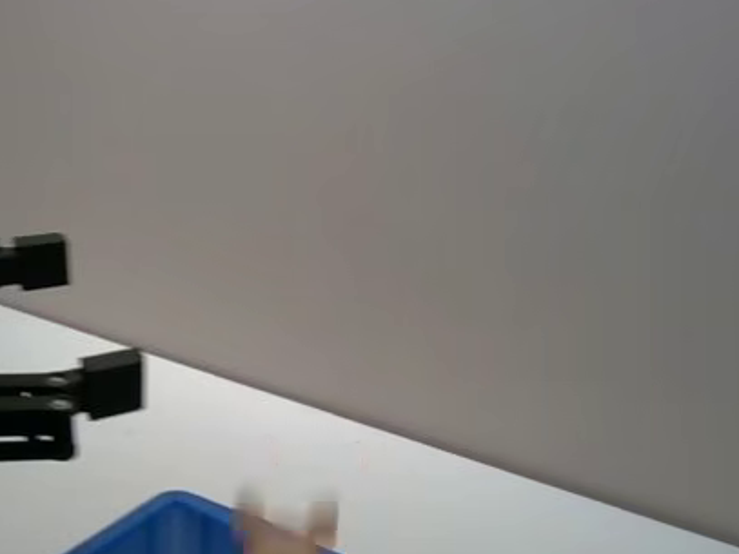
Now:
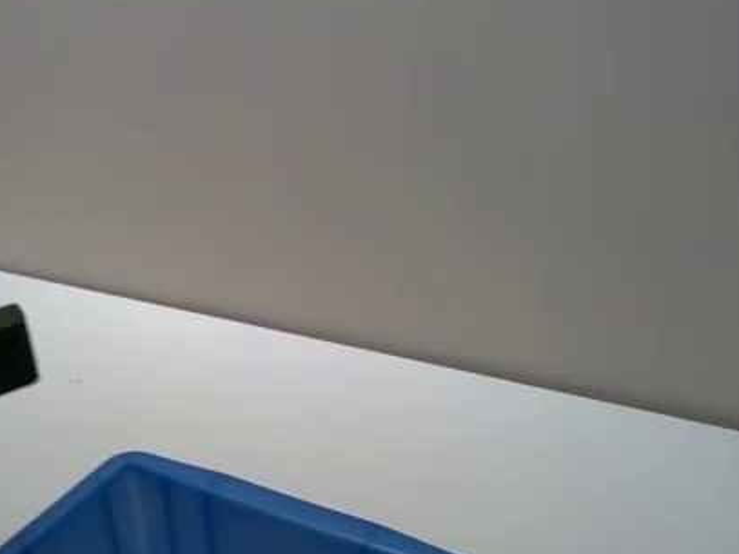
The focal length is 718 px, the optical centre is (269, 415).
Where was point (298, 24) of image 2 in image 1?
[357, 144]
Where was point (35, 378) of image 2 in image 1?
[138, 407]
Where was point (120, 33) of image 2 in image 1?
[202, 135]
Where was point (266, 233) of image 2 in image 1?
[310, 318]
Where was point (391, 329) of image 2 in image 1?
[415, 415]
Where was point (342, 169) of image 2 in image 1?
[384, 269]
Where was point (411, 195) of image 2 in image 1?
[443, 297]
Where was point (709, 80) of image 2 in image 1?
[709, 226]
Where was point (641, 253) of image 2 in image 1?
[646, 368]
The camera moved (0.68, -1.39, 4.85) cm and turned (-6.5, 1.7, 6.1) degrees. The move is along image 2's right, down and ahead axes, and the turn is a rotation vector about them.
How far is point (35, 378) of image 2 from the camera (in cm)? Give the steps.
Match in image 1: (138, 407)
Lens distortion: small
Without the rotation = (138, 407) rotated by (6.5, -1.7, -6.1) degrees = (110, 340)
Disparity in x = 110 − 35 = 75 px
Pixels from centre = 110 − 269 = -159 px
Depth = (focal length × move right − pixels from centre × move ahead) / disparity = (718 × 0.68 − (-159) × 4.85) / 75 = (488.24 − (-771.15)) / 75 = 1259.39 / 75 = 16.8 cm
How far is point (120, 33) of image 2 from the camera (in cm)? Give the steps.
Match in image 1: (202, 135)
Lens distortion: small
Without the rotation = (202, 135) rotated by (6.5, -1.7, -6.1) degrees = (141, 46)
Disparity in x = 141 − 120 = 21 px
Pixels from centre = 141 − 269 = -128 px
Depth = (focal length × move right − pixels from centre × move ahead) / disparity = (718 × 0.68 − (-128) × 4.85) / 21 = (488.24 − (-620.8)) / 21 = 1109.04 / 21 = 52.8 cm
